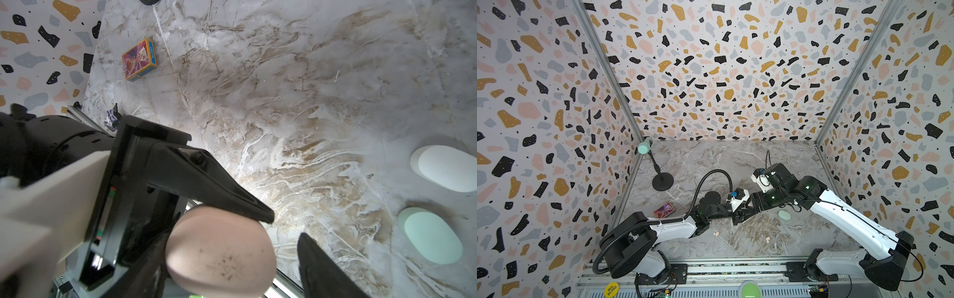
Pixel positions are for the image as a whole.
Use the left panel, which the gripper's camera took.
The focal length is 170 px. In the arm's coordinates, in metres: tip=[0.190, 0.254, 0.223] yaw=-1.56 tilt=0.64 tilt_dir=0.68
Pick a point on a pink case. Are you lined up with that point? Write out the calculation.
Pink case: pixel (219, 245)
Spot straight below the gripper: (233, 242)
Gap right in the image ≈ -0.004 m
Gap up in the image ≈ 0.002 m
Image right, in the arm's axes = (cos(yaw), sin(yaw)) = (cos(-1.56), sin(-1.56)) = (0.011, -1.000)
Image up, in the arm's axes = (-sin(yaw), cos(yaw)) = (1.000, 0.011)
Move = gap right × image right + gap up × image up = -0.004 × (0.011, -1.000) + 0.002 × (1.000, 0.011) = (0.002, 0.004) m
Target = tip + move = (0.190, 0.254) + (0.002, 0.004) = (0.192, 0.258) m
Distance to move = √(0.002² + 0.004²) = 0.004 m
Lined up (within 0.02 m)? 0.004 < 0.02, so yes
